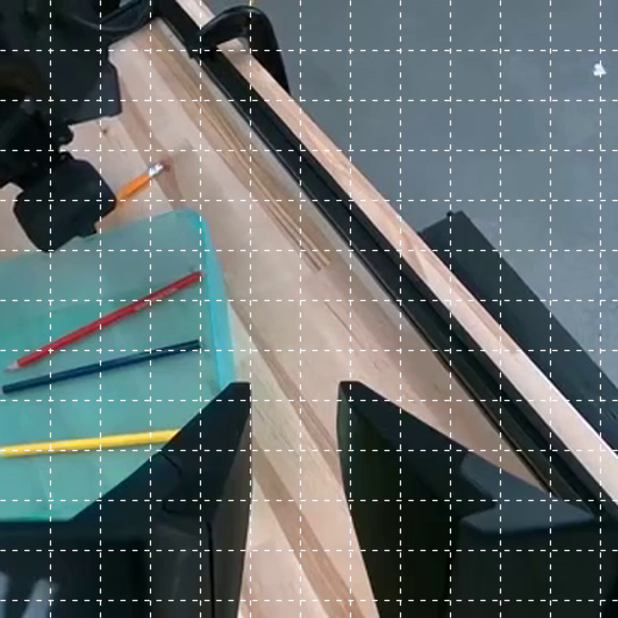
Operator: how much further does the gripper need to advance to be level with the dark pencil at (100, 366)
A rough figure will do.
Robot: Approx. 11 inches.
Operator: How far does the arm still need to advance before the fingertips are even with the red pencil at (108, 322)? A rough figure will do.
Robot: It's 12 inches.
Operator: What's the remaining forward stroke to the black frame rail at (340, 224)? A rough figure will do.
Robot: Roughly 13 inches ahead of the tips.
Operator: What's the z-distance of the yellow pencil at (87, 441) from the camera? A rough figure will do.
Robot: 16 inches, roughly.
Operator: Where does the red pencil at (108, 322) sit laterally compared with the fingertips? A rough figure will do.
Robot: Just about 5 inches to the left.
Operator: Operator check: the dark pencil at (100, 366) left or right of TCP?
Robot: I'd say left.
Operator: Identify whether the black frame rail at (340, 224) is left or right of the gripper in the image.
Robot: Right, I think.
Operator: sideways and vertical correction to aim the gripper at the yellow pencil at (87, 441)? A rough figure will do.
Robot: Slide 5 inches to the left and 7 inches down.
